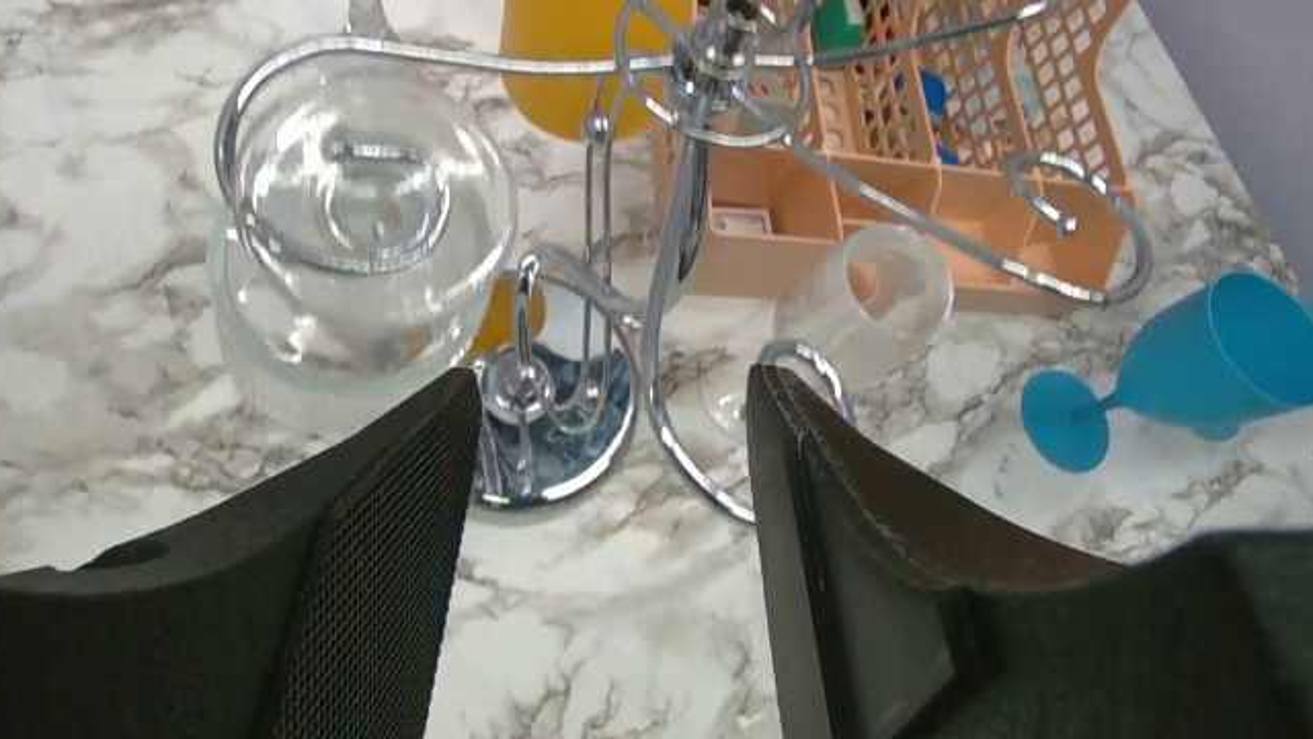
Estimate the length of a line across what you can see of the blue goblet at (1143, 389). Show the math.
Actual span ≈ 18.2 cm
Endpoints: (1031, 436), (1312, 321)
Span in the image = √((1312 - 1031)² + (436 - 321)²) = 304 px
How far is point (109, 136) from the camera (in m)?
0.508
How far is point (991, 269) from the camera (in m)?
0.625
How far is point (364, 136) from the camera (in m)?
0.184
